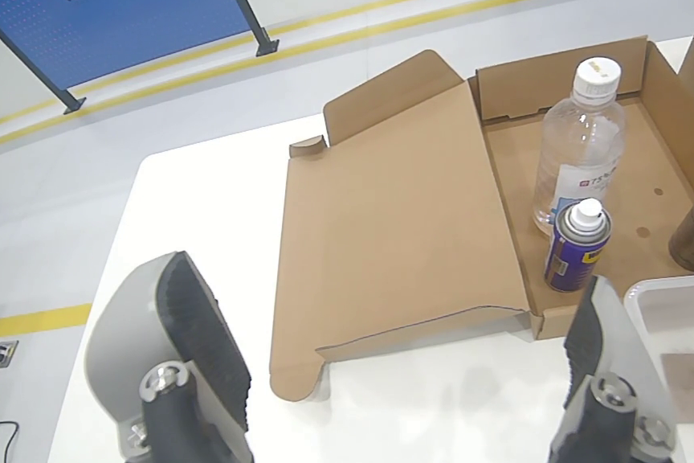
How much distance lies between the bottle carton @ x=496, y=89 and the spray can @ x=577, y=242, point to point?
=> around 10.3 inches
What's the distance to the bottle carton @ x=496, y=89 from the camera position?
=> around 18.8 inches
Would you mind estimating how wide the spray can @ x=577, y=242 is?
=> around 1.5 inches
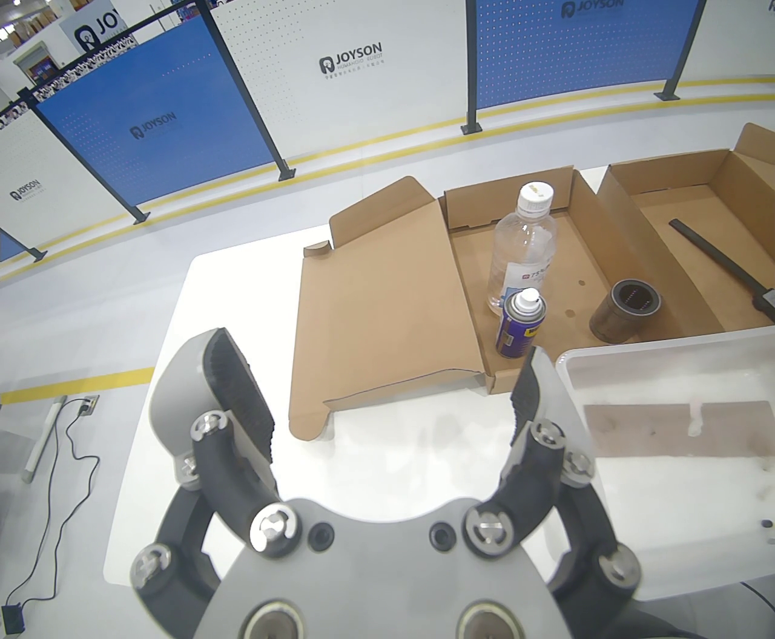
What's the distance to the spray can @ x=522, y=324 from the camera position?
=> around 12.1 inches
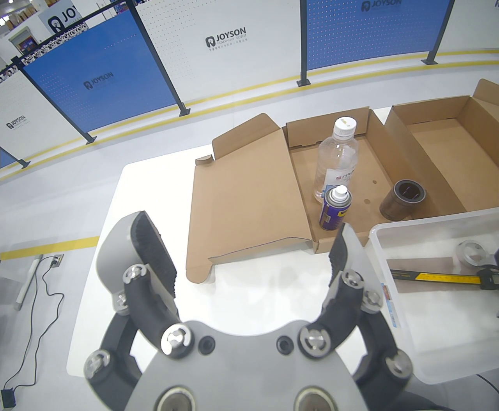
What's the distance to the spray can @ x=335, y=210 from the camera position?
=> around 12.5 inches
